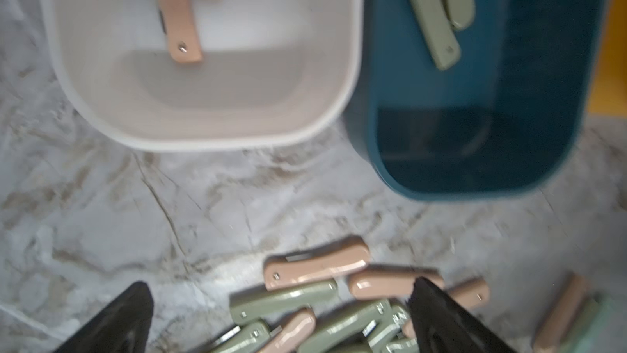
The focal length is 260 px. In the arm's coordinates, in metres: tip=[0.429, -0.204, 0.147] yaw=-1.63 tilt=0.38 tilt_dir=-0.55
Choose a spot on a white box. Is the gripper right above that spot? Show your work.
White box: pixel (356, 22)
Going straight down, the gripper lands at: (252, 185)
Gap right in the picture ≈ 0.055 m
Gap up in the picture ≈ 0.105 m
Picture right, in the arm's axes = (cos(yaw), sin(yaw)) = (cos(-1.63), sin(-1.63)) = (-0.059, -0.998)
Picture up, in the arm's axes = (-sin(yaw), cos(yaw)) = (0.998, -0.059)
Move = gap right · picture right + gap up · picture up = 0.055 · (-0.059, -0.998) + 0.105 · (0.998, -0.059) = (0.102, -0.061) m
Target = tip + move = (0.429, -0.204) + (0.102, -0.061) = (0.531, -0.265) m
Length of the move = √(0.102² + (-0.061)²) = 0.119 m
Lined up (within 0.02 m)? 0.119 ≥ 0.02, so no
